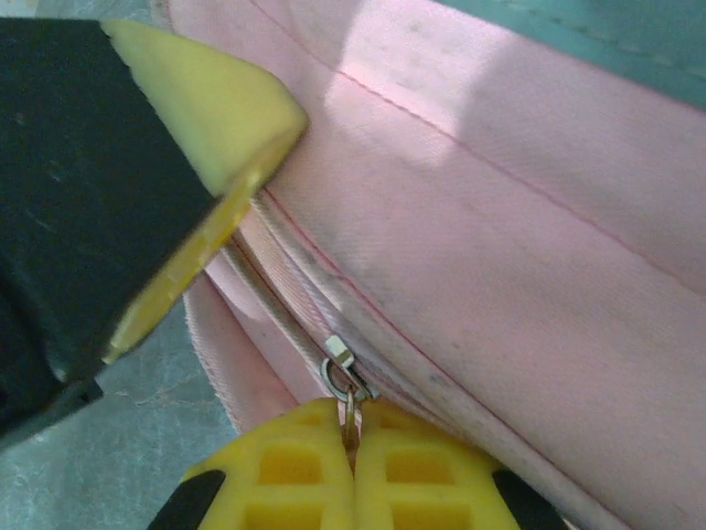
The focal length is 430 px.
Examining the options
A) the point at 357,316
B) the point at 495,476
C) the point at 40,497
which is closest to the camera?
the point at 495,476

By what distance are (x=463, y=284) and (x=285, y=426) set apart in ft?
0.14

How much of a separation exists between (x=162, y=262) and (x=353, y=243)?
0.04 meters

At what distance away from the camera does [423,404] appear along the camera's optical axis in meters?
0.08

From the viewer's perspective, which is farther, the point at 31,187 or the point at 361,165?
the point at 361,165

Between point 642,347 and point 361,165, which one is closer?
point 642,347

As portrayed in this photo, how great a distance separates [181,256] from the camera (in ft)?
0.24

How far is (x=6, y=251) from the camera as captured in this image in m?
0.06

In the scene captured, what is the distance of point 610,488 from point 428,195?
0.180ft

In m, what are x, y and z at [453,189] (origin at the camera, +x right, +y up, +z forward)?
(0.018, 0.014, 0.081)

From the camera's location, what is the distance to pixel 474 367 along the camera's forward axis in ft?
0.24

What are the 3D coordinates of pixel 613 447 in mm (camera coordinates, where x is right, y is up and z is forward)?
(37, -27, 62)

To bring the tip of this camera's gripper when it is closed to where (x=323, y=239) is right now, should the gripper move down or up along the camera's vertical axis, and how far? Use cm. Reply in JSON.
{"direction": "up", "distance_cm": 4.0}

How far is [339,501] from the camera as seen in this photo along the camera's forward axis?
0.187 feet

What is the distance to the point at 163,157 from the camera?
0.07 metres

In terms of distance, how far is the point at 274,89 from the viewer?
0.09 meters

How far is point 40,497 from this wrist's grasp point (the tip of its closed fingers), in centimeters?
34.7

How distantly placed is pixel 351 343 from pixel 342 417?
0.046ft

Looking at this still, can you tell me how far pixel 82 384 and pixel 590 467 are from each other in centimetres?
8.0

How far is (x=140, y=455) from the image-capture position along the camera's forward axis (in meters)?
0.26

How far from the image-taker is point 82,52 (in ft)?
0.23

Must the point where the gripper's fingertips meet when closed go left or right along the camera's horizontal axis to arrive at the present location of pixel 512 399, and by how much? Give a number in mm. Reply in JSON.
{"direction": "right", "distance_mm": 25}

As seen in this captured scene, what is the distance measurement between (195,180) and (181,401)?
21.5 centimetres

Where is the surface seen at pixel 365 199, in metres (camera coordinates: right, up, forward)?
(0.002, 0.013, 0.087)

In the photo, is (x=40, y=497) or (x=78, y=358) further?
(x=40, y=497)

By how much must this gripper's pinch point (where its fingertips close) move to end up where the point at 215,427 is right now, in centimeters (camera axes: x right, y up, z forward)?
(-7.7, -5.5, 14.0)

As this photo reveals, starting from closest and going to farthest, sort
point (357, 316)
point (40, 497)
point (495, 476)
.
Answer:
point (495, 476) < point (357, 316) < point (40, 497)
